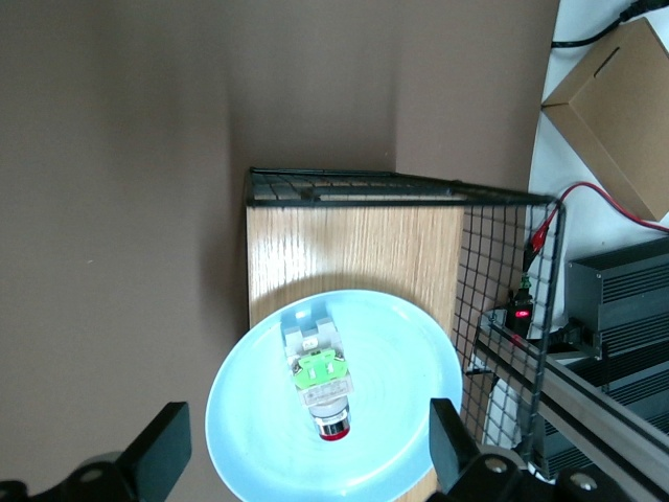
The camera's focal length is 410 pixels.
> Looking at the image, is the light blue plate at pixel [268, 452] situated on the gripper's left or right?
Relative to my fingers, the light blue plate at pixel [268, 452] is on my left.
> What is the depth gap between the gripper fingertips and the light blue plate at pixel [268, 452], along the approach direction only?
Along the gripper's pointing direction, the light blue plate at pixel [268, 452] lies ahead of the fingertips by 12.6cm.
